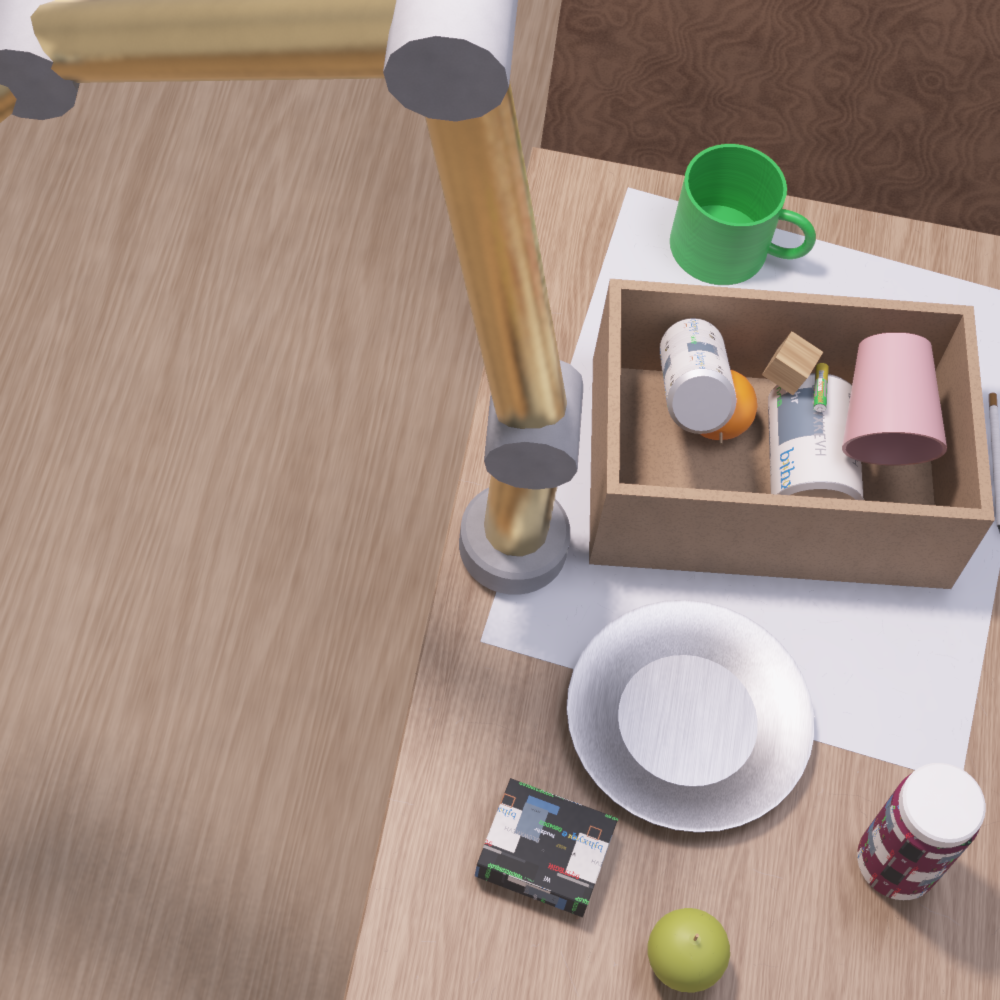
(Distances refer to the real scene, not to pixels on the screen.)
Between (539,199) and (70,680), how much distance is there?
3.493ft

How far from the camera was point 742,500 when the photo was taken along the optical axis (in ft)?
4.856

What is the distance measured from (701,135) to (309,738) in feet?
2.965

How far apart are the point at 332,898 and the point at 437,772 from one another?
3.106ft

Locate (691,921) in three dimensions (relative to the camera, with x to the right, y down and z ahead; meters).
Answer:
(0.137, 0.302, 1.388)

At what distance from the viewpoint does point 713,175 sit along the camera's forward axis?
1721 millimetres

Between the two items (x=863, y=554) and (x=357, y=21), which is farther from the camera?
(x=863, y=554)

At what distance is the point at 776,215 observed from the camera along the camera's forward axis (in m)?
1.661

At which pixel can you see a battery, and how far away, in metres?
[821,387], 1.572 metres

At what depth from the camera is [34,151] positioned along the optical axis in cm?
288.9

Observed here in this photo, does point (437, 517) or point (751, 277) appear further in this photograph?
point (437, 517)

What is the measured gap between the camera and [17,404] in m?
2.677

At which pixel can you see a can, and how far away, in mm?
(697, 376), 1471 mm

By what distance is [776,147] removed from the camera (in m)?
2.184

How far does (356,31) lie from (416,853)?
2.134 ft

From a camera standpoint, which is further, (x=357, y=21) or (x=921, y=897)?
(x=921, y=897)

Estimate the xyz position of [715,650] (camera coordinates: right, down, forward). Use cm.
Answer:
(17.2, 12.0, 154.2)

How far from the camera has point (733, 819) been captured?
146.3cm

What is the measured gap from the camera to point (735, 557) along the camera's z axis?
1.558 meters
